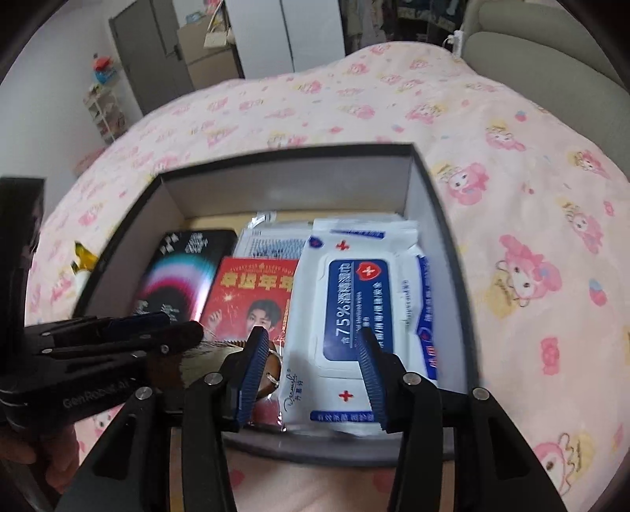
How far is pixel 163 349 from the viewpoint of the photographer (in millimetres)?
112

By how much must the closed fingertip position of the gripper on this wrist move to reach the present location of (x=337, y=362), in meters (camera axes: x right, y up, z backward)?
(0.014, -0.020, -0.009)

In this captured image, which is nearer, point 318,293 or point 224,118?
point 318,293

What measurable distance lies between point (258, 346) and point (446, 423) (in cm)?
8.0

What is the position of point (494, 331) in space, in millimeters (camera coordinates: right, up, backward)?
(154, -52, -157)

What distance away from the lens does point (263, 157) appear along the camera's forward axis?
221 millimetres

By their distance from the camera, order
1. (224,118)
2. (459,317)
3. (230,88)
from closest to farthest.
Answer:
(459,317) < (224,118) < (230,88)

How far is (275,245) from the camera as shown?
23.0 centimetres

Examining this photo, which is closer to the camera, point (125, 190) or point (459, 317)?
point (459, 317)

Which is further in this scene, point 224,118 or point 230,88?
point 230,88

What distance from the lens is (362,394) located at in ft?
0.416

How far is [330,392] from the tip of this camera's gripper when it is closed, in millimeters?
37

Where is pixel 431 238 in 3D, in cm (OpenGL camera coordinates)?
(8.8, 2.3, -16.2)

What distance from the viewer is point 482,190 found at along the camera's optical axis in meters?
0.237

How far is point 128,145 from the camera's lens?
0.687m

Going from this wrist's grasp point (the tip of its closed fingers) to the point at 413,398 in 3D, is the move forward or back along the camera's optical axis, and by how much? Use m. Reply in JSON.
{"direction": "back", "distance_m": 0.067}

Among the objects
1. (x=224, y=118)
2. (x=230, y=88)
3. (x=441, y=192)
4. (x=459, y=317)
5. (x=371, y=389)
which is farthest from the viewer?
(x=230, y=88)

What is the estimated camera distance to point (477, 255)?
0.201m

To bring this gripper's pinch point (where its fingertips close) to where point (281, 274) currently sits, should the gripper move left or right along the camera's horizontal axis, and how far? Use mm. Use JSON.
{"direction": "left", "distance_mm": 26}

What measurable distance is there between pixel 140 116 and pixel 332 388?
325.3 centimetres

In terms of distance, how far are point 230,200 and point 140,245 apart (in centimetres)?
12.1

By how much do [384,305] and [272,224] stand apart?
15.3 centimetres

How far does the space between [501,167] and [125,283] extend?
499 mm

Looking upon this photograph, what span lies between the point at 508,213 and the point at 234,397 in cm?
30.6

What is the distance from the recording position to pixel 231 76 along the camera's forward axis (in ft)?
4.626

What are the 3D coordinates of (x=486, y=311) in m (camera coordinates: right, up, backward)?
(0.153, -0.037, -0.170)

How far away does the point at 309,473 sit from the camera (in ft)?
0.450
